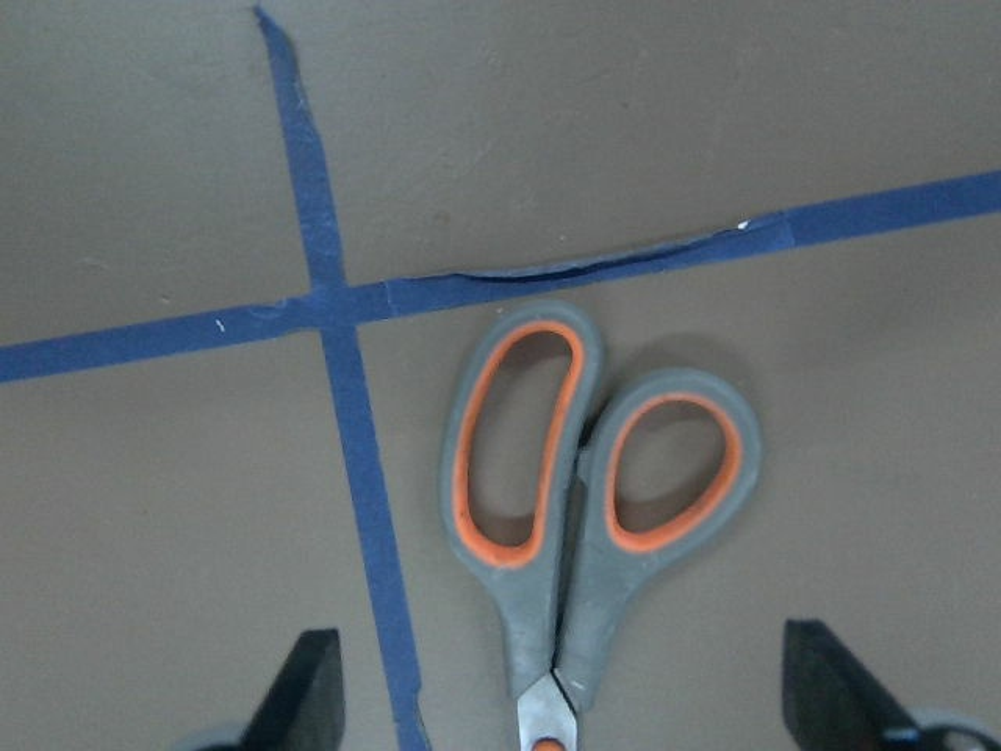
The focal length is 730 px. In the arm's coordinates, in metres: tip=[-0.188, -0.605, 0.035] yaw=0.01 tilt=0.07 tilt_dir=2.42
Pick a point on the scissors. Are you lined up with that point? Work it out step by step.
Scissors: pixel (588, 517)
Going straight down, the gripper lands at: (556, 594)
Offset right in the image ≈ 0.008 m
Offset up in the image ≈ 0.020 m
Image right, in the arm's axes = (cos(yaw), sin(yaw)) = (cos(0.01), sin(0.01)) = (1.000, 0.010)
Image up, in the arm's axes = (-sin(yaw), cos(yaw)) = (-0.010, 1.000)
Move = offset right × image right + offset up × image up = 0.008 × (1.000, 0.010) + 0.020 × (-0.010, 1.000) = (0.008, 0.020) m
Target = tip + move = (-0.188, -0.605) + (0.008, 0.020) = (-0.180, -0.585) m
Distance to move = √(0.008² + 0.020²) = 0.022 m
Lined up (within 0.02 m)? 0.022 ≥ 0.02, so no
